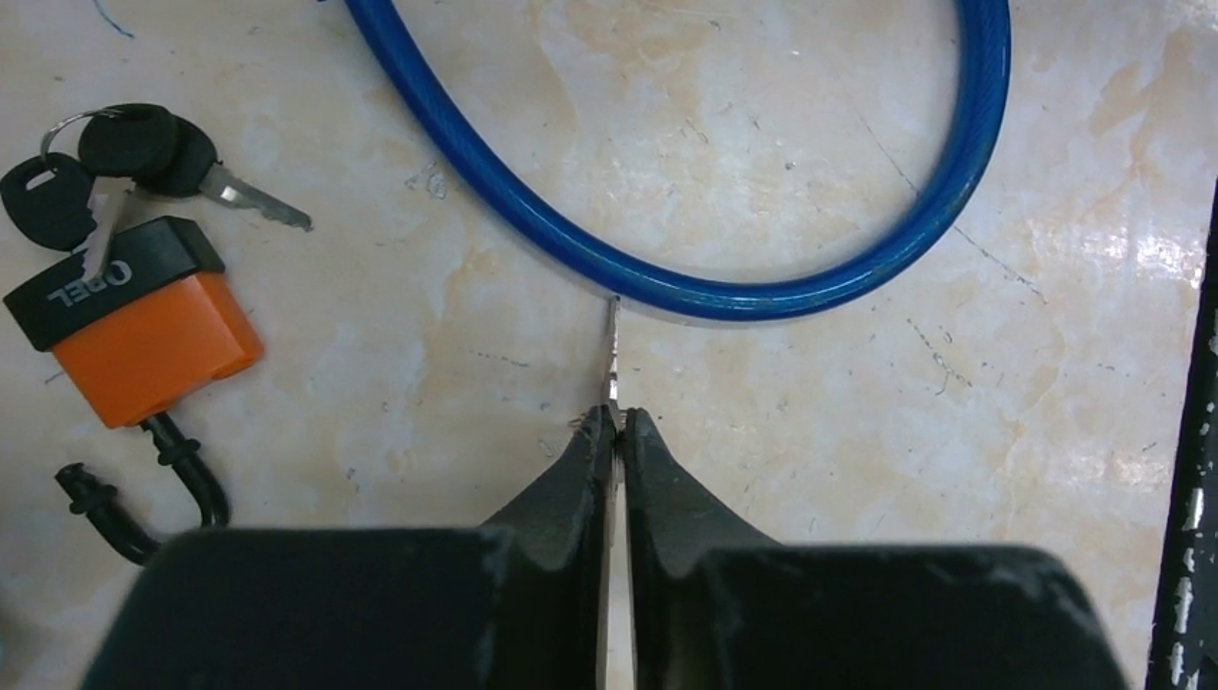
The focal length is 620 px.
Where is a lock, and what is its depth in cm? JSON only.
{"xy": [145, 331], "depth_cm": 15.7}
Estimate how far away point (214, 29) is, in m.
0.178
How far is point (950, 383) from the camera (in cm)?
20.7
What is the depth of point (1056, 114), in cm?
21.0
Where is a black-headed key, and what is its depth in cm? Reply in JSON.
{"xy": [128, 140], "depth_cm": 16.0}
